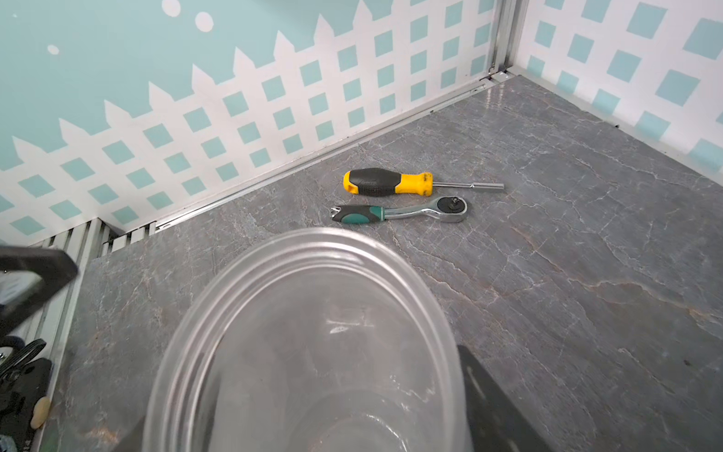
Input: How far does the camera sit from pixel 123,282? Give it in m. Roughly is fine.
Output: approx. 0.37 m
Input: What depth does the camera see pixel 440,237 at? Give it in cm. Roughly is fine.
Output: approx. 36 cm
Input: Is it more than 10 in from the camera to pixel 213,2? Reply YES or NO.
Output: YES
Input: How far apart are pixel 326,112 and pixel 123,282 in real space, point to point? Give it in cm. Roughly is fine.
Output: approx. 37 cm
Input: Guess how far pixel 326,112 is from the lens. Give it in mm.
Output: approx. 500 mm
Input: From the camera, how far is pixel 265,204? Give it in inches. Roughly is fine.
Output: approx. 16 in
